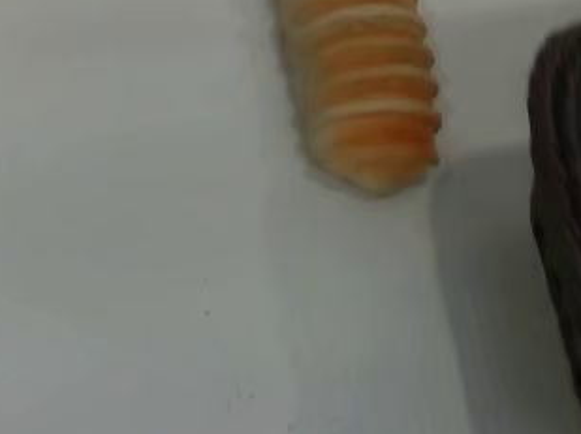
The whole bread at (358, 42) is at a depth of 51.2 centimetres.
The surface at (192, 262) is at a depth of 50.1 centimetres.
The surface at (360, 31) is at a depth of 51.4 centimetres.
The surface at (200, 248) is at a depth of 50.4 centimetres.
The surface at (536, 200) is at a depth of 45.5 centimetres.
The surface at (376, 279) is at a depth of 50.9 centimetres.
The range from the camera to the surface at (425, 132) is 50.8 centimetres.
